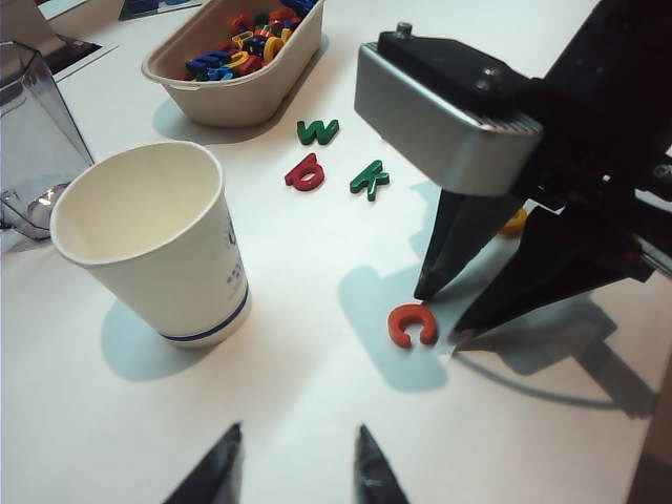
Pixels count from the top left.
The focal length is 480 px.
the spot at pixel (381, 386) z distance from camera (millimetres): 225
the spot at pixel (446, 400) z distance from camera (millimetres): 217
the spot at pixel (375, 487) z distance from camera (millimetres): 79
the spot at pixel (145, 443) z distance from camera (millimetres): 221
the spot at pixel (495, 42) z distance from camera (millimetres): 420
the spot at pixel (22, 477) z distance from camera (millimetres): 217
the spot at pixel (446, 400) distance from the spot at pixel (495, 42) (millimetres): 334
